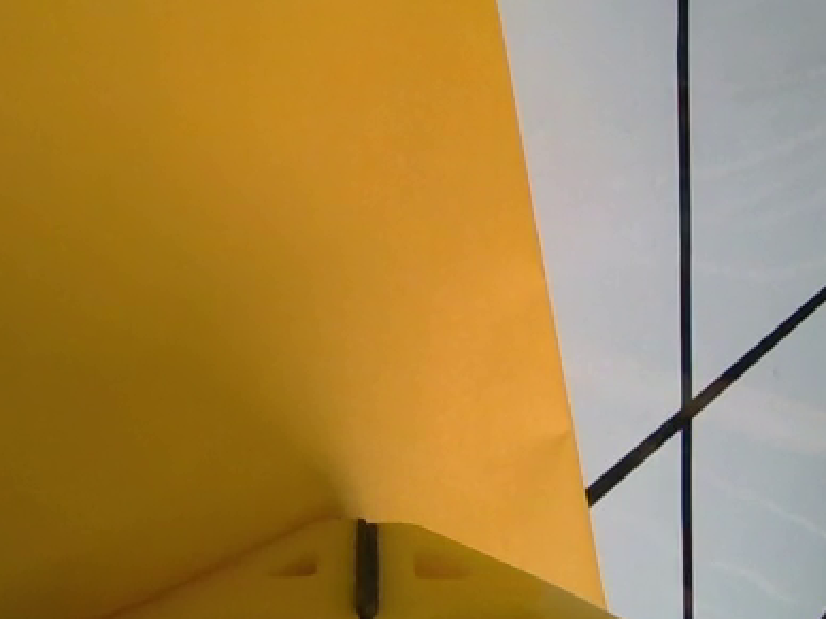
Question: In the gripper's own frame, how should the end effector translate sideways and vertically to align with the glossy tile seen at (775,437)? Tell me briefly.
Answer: Shift 9.3 centimetres to the right and 4.7 centimetres down.

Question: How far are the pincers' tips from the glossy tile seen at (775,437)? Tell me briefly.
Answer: My estimate: 13.4 centimetres.

